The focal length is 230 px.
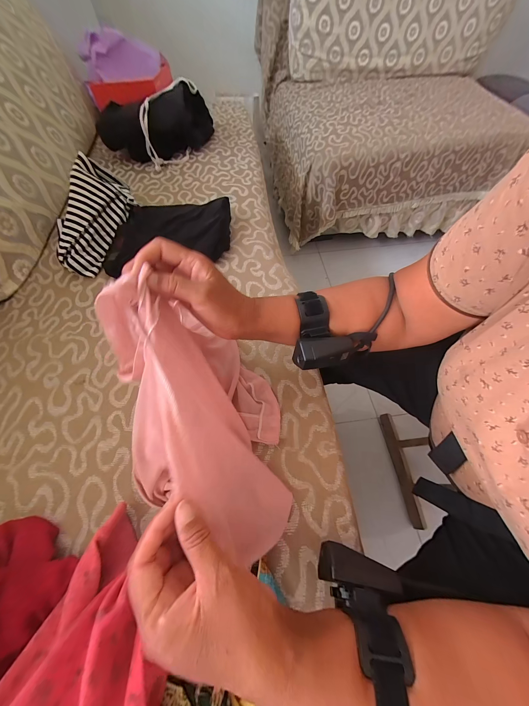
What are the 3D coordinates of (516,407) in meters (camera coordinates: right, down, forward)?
(0.227, 0.049, 0.211)

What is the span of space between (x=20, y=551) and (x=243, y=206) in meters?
0.708

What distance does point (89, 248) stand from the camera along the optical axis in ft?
1.635

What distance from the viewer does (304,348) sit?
0.870ft

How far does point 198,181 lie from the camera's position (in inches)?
25.09

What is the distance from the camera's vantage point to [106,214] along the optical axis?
1.677 feet

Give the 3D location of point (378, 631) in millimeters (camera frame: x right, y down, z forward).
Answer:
(87, 212, 179)

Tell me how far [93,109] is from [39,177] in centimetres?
41.8

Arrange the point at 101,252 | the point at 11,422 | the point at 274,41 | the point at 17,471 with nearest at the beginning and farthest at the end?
1. the point at 17,471
2. the point at 11,422
3. the point at 101,252
4. the point at 274,41

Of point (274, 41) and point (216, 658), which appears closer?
point (216, 658)

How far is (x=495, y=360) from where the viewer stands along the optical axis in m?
0.220

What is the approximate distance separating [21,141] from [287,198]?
82.2cm

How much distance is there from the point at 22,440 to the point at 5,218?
0.438 metres

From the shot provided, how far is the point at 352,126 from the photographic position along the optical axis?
2.549 ft

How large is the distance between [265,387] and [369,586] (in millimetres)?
235

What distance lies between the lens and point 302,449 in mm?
328

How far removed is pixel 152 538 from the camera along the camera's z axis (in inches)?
6.82

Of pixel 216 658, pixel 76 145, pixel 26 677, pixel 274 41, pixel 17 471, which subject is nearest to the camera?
pixel 216 658

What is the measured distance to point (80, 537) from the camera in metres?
0.285

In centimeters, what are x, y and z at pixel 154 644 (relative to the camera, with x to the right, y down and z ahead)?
(-6.8, 17.9, 14.4)

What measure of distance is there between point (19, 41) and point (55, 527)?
1.072 m

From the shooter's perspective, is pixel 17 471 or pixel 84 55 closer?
pixel 17 471

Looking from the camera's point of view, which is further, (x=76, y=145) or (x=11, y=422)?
(x=76, y=145)
